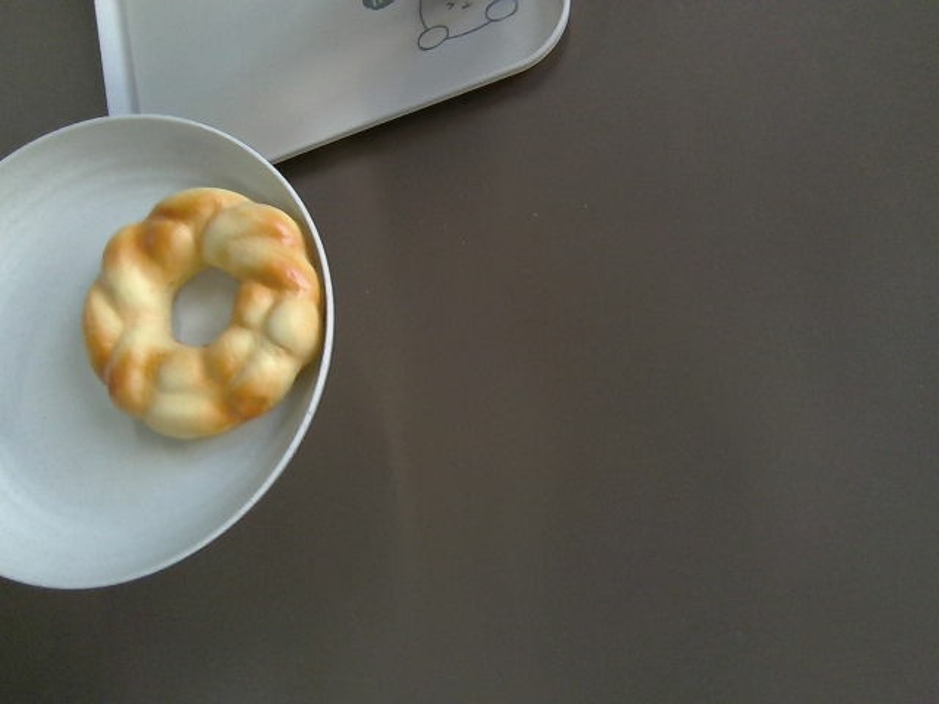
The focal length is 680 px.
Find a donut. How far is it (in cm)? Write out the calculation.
Location: (194, 216)
Opposite edges: (92, 363), (308, 261)
Size in the image = √((308 - 92)² + (363 - 261)²) = 239 px
Real size ≈ 9.0 cm
Distance = focal length × real size / size in the image = 680 × 9.0 / 239 = 25.6 cm
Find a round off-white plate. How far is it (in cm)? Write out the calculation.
Location: (106, 499)
Opposite edges: (167, 118), (167, 565)
Size in the image = 565 - 118 = 447 px
Real size ≈ 17.5 cm
Distance = focal length × real size / size in the image = 680 × 17.5 / 447 = 26.6 cm
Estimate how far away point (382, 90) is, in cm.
38.4
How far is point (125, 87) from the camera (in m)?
0.454
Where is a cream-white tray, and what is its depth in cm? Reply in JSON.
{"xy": [288, 77], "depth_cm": 40.6}
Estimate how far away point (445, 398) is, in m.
0.366
